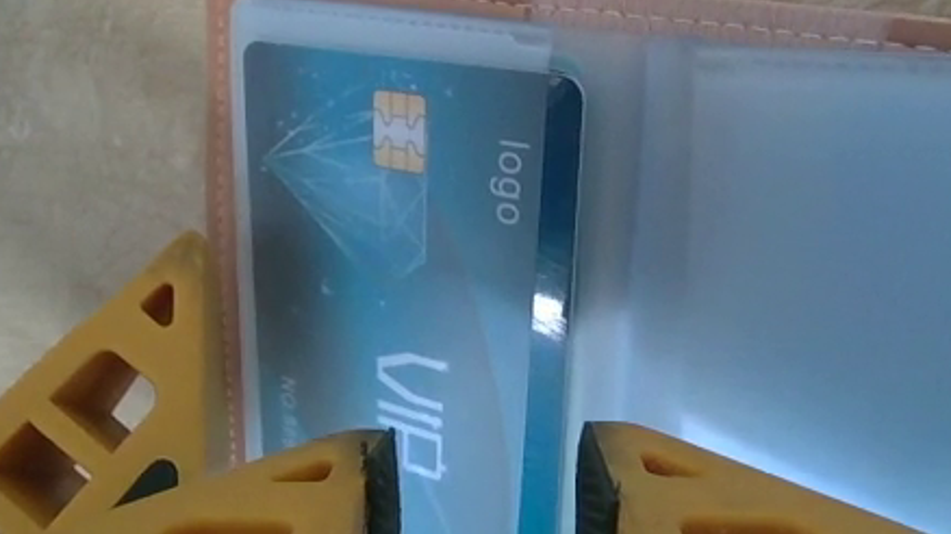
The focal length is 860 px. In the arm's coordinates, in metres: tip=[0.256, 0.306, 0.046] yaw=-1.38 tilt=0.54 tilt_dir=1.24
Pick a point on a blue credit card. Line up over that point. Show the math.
Blue credit card: pixel (409, 311)
Going straight down, the gripper lands at: (577, 371)
Error right in the image ≈ -0.027 m
Error up in the image ≈ 0.003 m
Image right, in the arm's axes = (cos(yaw), sin(yaw)) = (cos(-1.38), sin(-1.38)) = (0.190, -0.982)
Image up, in the arm's axes = (-sin(yaw), cos(yaw)) = (0.982, 0.190)
Move = error right × image right + error up × image up = -0.027 × (0.190, -0.982) + 0.003 × (0.982, 0.190) = (-0.002, 0.027) m
Goal = tip + move = (0.256, 0.306) + (-0.002, 0.027) = (0.254, 0.333) m
Distance to move = √((-0.002)² + 0.027²) = 0.027 m
Already lined up (within 0.02 m)? 0.027 ≥ 0.02, so no
